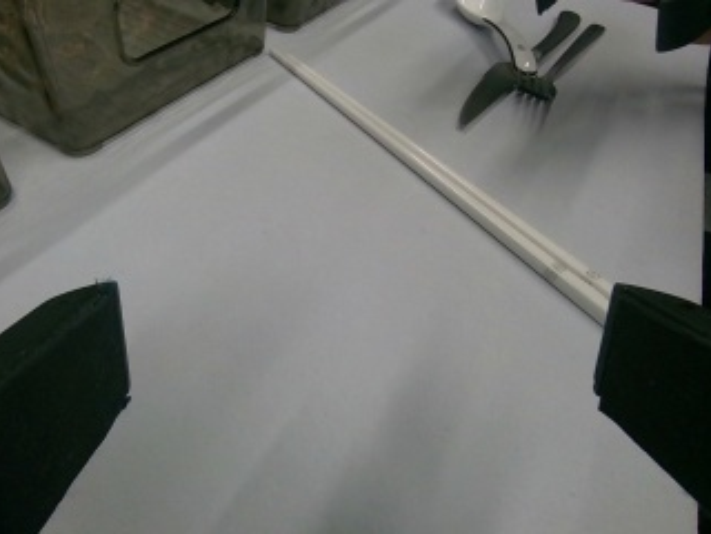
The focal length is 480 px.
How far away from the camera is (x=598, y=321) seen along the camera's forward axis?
0.661 ft

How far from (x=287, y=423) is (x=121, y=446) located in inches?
1.93

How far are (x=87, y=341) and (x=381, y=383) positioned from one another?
0.11 m

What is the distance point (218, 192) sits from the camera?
211 millimetres

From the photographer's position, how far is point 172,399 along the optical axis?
0.15m

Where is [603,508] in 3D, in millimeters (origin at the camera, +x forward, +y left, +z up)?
(152, -75, -73)

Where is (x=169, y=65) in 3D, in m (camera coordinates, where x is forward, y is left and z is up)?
(0.231, 0.092, 0.099)

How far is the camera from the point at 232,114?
25.1cm

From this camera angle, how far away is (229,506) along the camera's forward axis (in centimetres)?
13.1

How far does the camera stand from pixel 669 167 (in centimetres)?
28.8

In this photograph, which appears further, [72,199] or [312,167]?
[312,167]

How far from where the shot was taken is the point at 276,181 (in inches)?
8.75

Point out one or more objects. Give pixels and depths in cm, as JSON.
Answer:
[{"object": "knife", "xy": [496, 92], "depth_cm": 30.9}]

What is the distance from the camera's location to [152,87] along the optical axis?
227 millimetres

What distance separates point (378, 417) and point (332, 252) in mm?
71

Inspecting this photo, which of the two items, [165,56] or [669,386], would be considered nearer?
[669,386]

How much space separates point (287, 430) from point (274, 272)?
0.207ft

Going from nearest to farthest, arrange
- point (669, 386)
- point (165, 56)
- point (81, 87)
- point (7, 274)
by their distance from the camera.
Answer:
point (669, 386), point (7, 274), point (81, 87), point (165, 56)
